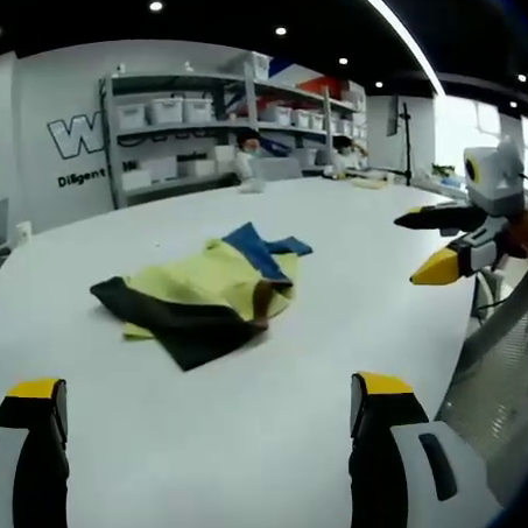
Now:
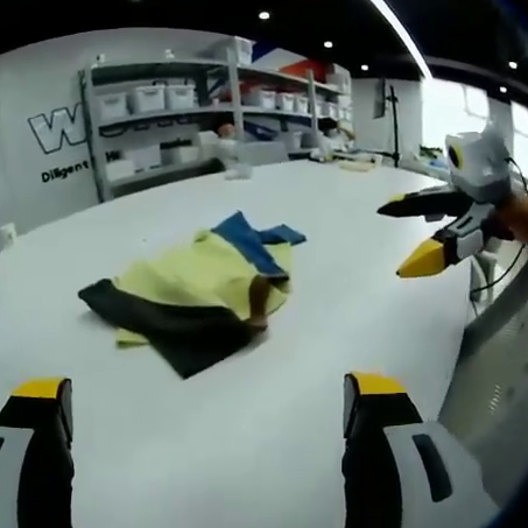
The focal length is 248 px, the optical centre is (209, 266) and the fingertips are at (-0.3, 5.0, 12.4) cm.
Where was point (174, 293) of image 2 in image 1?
[182, 293]
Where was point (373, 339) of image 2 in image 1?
[376, 345]
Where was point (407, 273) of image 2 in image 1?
[420, 280]
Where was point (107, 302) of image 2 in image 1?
[118, 298]
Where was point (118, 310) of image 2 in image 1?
[128, 306]
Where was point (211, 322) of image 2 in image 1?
[216, 321]
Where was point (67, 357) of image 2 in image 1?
[73, 348]
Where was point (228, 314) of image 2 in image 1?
[232, 315]
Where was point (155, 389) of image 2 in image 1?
[158, 381]
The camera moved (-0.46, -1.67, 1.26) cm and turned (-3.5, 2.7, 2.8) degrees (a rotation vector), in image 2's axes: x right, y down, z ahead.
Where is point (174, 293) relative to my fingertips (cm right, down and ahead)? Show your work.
In image 1: (182, 293)
Lens distortion: small
Corrected for the turn = (182, 293) rotated by (3.5, -2.7, -2.8) degrees = (171, 279)
Parallax in y = 279 - 293 = -14 px
Pixels from centre = 279 - 266 = 13 px
Depth = (focal length · move down - pixels from centre · move ahead) / parallax = (248 · (-1.67) - 13 · 1.26) / (-14) = (-414.16 - 16.38) / (-14) = -430.54 / (-14) = 30.8 cm
Right of the camera ≈ -4.5 cm
Down from the camera ≈ 3.4 cm
Offset = (right, down, depth) - fingertips = (-4.5, 3.4, 30.8) - (-0.3, 5.0, 12.4) = (-4.2, -1.6, 18.4) cm
Between the fingers? no
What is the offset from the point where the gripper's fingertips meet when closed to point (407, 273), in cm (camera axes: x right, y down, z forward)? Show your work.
In image 1: (420, 280)
Lens distortion: too large to triangulate
Estimated depth ≈ 16.3 cm
Right of the camera ≈ 17.0 cm
Down from the camera ≈ 0.6 cm
Offset = (right, down, depth) - fingertips = (17.0, 0.6, 16.3) - (-0.3, 5.0, 12.4) = (17.3, -4.4, 3.9) cm
Between the fingers? no
